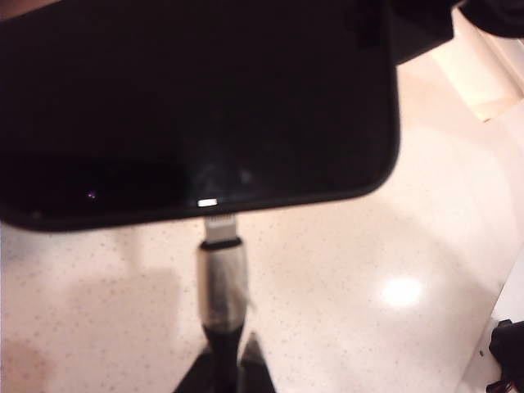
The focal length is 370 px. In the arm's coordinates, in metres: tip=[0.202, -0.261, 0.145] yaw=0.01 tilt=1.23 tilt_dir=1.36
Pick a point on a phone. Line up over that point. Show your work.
Phone: at (197, 107)
Going straight down, the gripper lands at: (152, 388)
Gap right in the picture ≈ -0.033 m, after correcting for the viewing angle (in raw pixels, the point is right of the landing spot)
Gap up in the picture ≈ 0.022 m
Picture right, in the arm's axes = (cos(yaw), sin(yaw)) = (cos(0.01), sin(0.01)) = (1.000, 0.010)
Picture up, in the arm's axes = (-sin(yaw), cos(yaw)) = (-0.010, 1.000)
Move = gap right × picture right + gap up × picture up = -0.033 × (1.000, 0.010) + 0.022 × (-0.010, 1.000) = (-0.033, 0.022) m
Target = tip + move = (0.202, -0.261) + (-0.033, 0.022) = (0.169, -0.239) m
Distance to move = √((-0.033)² + 0.022²) = 0.040 m
Lined up already (within 0.02 m)? 0.040 ≥ 0.02, so no
